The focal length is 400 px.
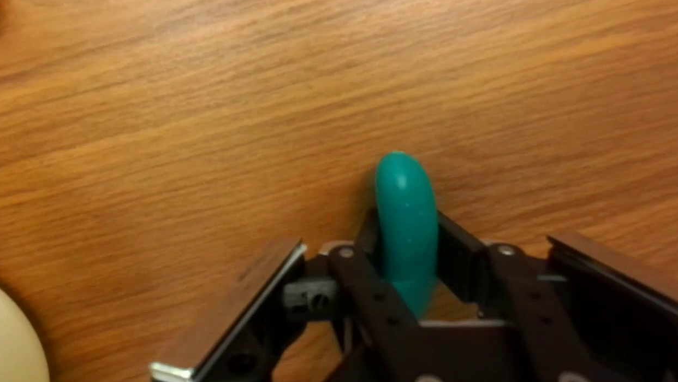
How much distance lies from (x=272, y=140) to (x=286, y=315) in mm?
83

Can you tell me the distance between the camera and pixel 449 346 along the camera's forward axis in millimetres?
87

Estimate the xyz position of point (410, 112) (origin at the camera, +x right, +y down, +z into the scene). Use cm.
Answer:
(2.8, -3.1, 16.0)

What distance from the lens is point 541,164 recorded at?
16.4 cm

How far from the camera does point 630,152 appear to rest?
0.536ft

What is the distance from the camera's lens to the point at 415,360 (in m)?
0.075

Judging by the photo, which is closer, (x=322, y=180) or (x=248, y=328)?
(x=248, y=328)

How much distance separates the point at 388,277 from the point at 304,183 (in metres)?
0.070

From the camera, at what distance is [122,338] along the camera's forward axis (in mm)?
177

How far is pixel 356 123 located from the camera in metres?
0.161

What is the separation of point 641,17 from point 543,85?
0.141 feet

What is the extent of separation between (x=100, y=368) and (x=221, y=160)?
0.363ft

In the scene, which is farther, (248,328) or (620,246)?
(620,246)

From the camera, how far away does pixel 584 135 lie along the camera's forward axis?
0.532 feet

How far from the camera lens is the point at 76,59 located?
6.13 inches

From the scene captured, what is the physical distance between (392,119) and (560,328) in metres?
0.099

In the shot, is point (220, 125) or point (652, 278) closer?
point (652, 278)

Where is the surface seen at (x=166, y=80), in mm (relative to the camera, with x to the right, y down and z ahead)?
(-68, -44, 157)

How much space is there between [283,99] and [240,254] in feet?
0.222

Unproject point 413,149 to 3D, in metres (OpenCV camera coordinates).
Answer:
(0.030, -0.017, 0.163)

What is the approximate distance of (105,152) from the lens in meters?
0.162
